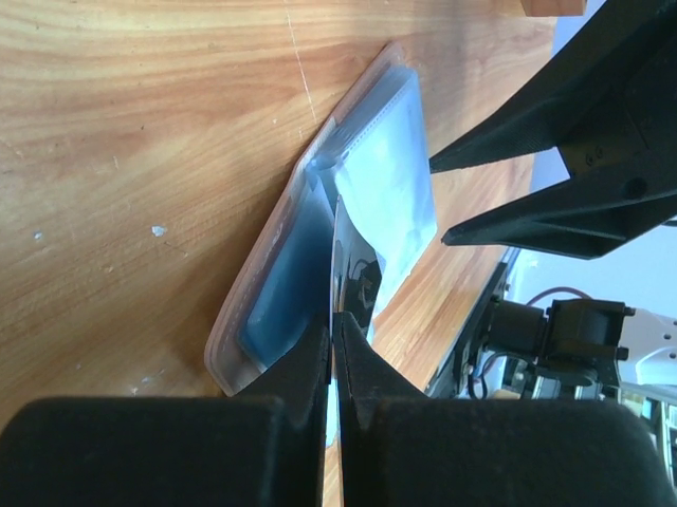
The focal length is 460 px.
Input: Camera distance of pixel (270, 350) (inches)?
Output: 5 inches
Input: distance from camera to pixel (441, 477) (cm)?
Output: 3 centimeters
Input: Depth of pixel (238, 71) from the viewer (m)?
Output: 0.12 meters
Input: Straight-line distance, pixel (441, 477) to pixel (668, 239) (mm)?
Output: 820 millimeters
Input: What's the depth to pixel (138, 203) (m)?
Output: 0.11 meters
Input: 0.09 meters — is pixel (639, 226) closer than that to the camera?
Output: No
